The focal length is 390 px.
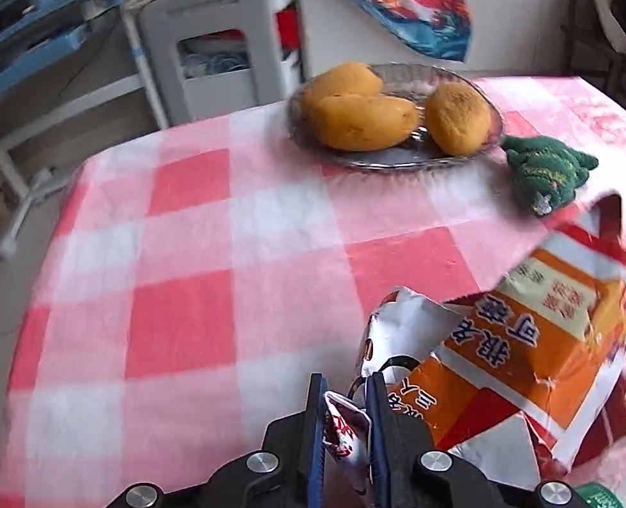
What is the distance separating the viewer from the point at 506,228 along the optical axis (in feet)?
0.642

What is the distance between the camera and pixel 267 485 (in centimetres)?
7.0

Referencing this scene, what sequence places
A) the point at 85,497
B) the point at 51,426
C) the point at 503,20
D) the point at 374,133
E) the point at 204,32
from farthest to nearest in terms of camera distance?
the point at 503,20 > the point at 204,32 > the point at 374,133 > the point at 51,426 > the point at 85,497

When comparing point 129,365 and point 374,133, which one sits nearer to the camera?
point 129,365

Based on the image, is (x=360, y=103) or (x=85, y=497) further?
(x=360, y=103)

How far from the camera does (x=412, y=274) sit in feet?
0.599

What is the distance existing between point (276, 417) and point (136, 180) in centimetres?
20.5

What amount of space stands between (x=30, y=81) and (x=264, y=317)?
1414mm

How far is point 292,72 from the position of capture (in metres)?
1.019

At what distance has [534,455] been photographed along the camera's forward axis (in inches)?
3.61

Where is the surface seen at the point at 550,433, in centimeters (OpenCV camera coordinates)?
(7.2, 5.4, 9.5)

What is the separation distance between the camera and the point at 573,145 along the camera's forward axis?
0.796ft

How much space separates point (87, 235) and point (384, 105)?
20.8cm

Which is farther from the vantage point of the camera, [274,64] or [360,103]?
[274,64]

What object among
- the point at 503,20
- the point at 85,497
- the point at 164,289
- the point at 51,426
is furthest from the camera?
the point at 503,20

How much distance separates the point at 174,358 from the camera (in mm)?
166

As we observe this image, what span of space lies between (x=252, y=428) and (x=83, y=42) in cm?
81.9

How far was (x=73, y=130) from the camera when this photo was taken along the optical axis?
1207 mm

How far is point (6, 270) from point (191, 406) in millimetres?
1181

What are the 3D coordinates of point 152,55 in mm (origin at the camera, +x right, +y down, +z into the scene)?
(-445, -553, 925)

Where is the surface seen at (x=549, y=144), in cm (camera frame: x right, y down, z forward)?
(14.2, -7.0, 20.3)

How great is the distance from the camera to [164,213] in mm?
235

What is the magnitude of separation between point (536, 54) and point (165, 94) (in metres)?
1.228
